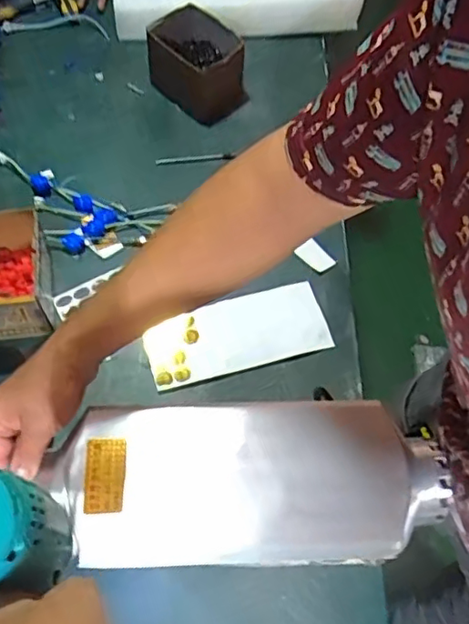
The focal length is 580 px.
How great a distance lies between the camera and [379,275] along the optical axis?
1.58 m

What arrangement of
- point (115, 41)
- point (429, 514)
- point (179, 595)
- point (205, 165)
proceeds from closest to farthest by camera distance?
point (429, 514) → point (179, 595) → point (205, 165) → point (115, 41)

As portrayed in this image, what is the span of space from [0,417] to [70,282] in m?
0.35

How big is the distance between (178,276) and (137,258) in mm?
40

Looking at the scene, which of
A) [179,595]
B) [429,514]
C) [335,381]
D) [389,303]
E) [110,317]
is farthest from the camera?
[389,303]

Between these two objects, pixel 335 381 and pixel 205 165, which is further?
pixel 205 165

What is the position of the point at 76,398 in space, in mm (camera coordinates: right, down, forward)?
(-137, 76, 493)

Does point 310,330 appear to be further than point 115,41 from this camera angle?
No

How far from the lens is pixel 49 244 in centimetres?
82.3

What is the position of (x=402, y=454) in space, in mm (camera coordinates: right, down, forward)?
(150, 129, 517)

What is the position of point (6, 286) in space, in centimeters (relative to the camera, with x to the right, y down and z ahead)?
(-30.8, -3.3, 76.9)

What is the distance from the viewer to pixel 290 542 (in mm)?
483

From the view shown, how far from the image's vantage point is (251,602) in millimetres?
627

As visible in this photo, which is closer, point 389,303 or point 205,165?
point 205,165

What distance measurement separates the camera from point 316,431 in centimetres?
51.4

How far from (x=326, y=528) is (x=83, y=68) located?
0.89 m

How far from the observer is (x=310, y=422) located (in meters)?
0.52

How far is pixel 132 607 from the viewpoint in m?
0.60

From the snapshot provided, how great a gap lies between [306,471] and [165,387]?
28.1cm

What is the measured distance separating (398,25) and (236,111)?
718 millimetres

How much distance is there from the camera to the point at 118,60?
1058mm

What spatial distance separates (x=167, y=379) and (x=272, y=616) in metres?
0.30

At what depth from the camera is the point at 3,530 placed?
0.778 feet
